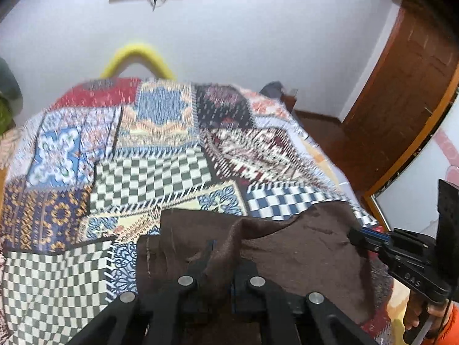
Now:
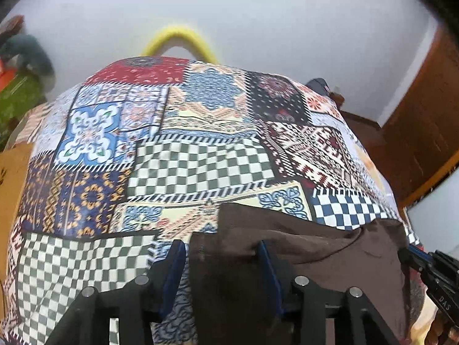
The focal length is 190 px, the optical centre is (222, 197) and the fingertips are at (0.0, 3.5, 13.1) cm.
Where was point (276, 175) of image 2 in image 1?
[213, 178]
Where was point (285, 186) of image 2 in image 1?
[221, 187]
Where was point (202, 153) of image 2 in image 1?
[150, 166]
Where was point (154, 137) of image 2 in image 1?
[109, 155]
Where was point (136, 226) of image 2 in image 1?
[98, 235]
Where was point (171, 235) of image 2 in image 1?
[125, 238]
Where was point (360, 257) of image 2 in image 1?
[305, 244]
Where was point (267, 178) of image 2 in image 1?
[205, 181]
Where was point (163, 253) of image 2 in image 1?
[118, 253]
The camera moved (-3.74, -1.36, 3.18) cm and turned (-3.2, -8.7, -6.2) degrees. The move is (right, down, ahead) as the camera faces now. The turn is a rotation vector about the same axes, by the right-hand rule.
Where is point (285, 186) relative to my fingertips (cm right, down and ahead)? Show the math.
Match in image 1: (221, 187)
Lens distortion: too large to triangulate
Depth by eye: about 22.4 cm
Right of the camera: about 7.7 cm
Down from the camera: about -1.3 cm
Offset = (right, down, depth) - fingertips = (7.7, -1.3, 22.4) - (0.0, 3.5, 13.1) = (7.7, -4.8, 9.3) cm
Would the fingertips close on that exact spot? no
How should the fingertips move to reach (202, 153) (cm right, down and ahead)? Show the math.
Match in image 1: (150, 166)
Lens distortion: too large to triangulate
Depth by eye: about 28.4 cm
Right of the camera: about -3.2 cm
Down from the camera: about -6.7 cm
Offset = (right, down, depth) - fingertips = (-3.2, -6.7, 28.4) - (0.0, 3.5, 13.1) = (-3.2, -10.2, 15.3) cm
Would the fingertips close on that exact spot? no
